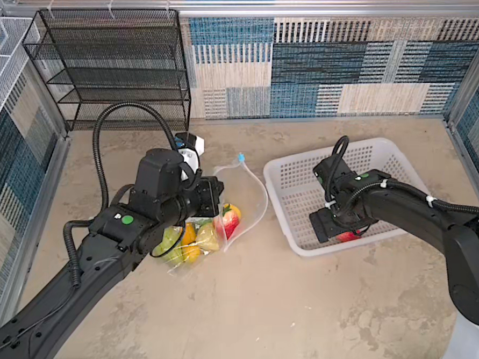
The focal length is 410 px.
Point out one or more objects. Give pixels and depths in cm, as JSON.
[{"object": "black wire shelf rack", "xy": [83, 57], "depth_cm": 108.4}]
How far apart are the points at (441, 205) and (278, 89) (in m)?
0.69
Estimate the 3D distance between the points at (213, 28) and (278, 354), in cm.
76.9
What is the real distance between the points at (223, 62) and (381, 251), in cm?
63.1
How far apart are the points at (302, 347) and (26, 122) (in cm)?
88.2
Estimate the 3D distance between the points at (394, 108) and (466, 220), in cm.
78.1
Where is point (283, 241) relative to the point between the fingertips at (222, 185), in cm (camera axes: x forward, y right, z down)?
8.5, 12.6, 12.4
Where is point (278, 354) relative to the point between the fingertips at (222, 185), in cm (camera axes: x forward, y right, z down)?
3.6, 11.1, 34.4
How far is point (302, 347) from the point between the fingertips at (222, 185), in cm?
37.2
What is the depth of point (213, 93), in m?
1.19
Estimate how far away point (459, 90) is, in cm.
119.2
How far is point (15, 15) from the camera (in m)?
0.94
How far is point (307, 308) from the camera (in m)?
0.88
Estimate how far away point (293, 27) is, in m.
1.03
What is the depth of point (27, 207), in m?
1.07
